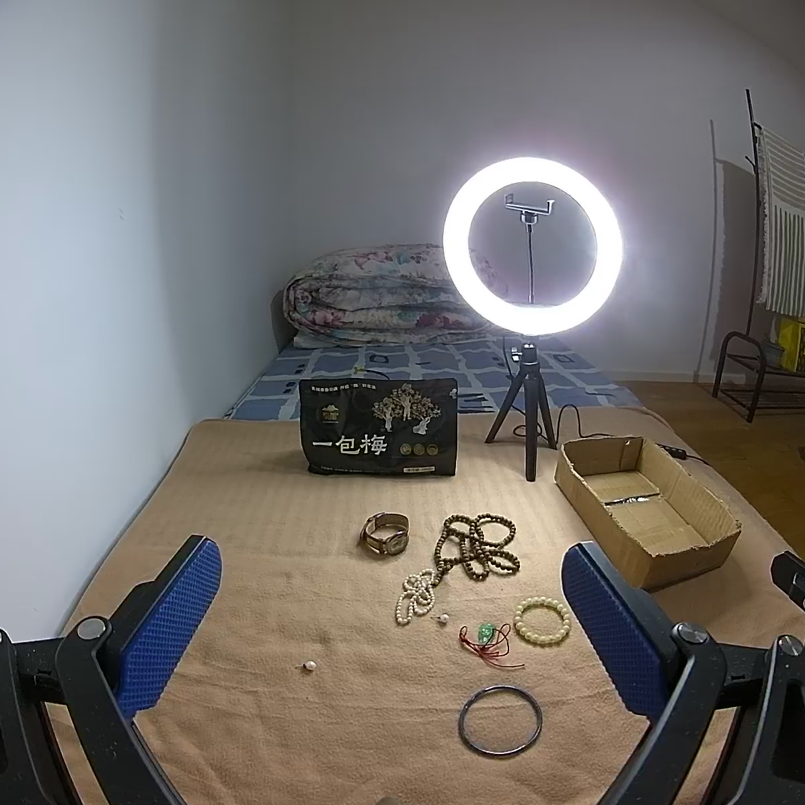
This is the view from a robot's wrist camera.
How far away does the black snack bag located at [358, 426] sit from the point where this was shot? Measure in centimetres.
It's 61 centimetres away.
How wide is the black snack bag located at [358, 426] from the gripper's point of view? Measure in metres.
Probably around 0.14 metres.
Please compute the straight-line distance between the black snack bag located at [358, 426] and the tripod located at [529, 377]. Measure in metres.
The distance is about 0.27 metres.
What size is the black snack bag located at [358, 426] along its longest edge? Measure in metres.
It measures roughly 0.23 metres.
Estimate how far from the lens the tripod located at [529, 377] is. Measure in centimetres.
About 60 centimetres.
